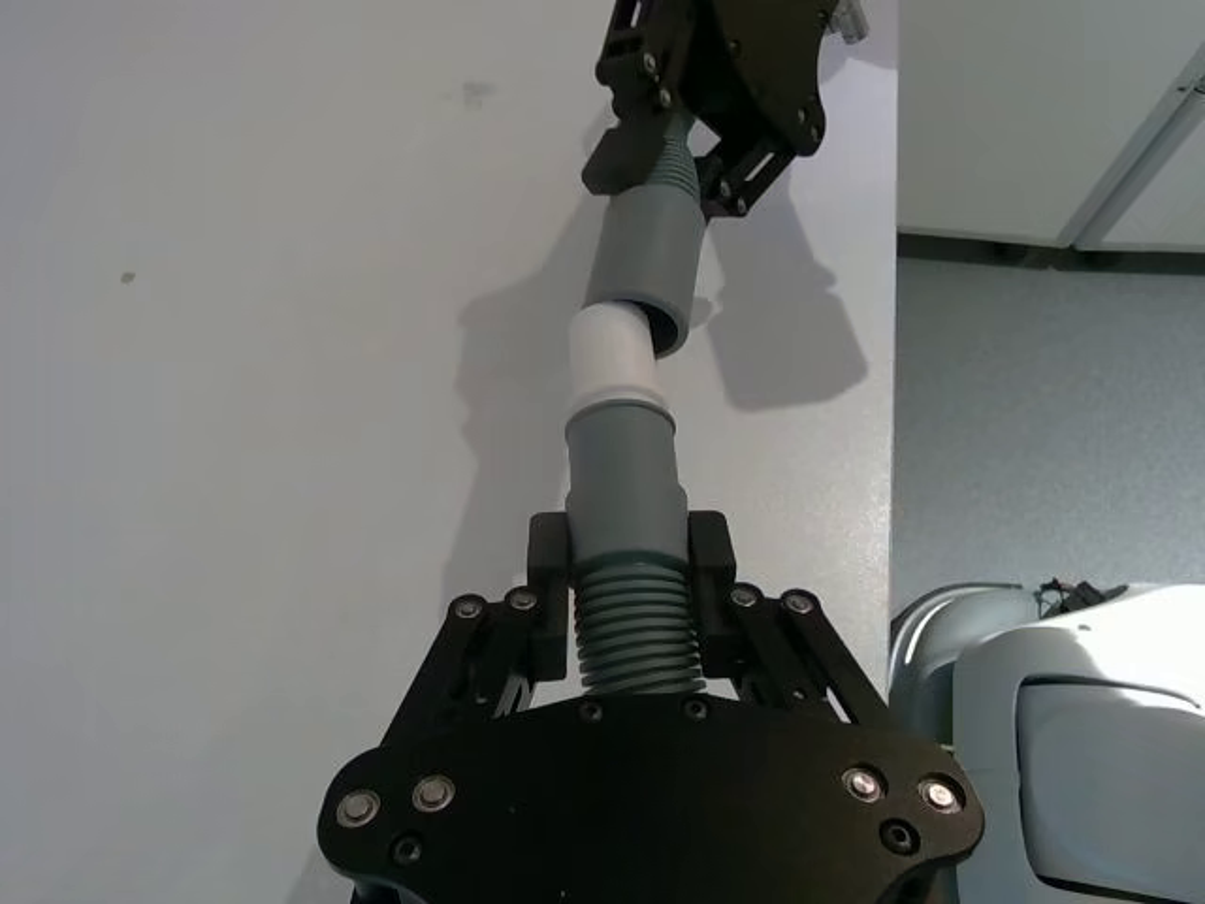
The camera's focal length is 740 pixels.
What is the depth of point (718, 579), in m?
0.16
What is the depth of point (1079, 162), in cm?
102.8
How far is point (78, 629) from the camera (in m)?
0.23
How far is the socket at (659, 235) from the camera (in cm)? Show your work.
Real size: about 2.9 cm
Endpoints: (603, 222), (701, 246)
Apparent size = sqrt((701 - 603)^2 + (246 - 222)^2) = 101 px
Distance from the camera = focal length * real size / apparent size = 740 * 2.9 / 101 = 21.2 cm
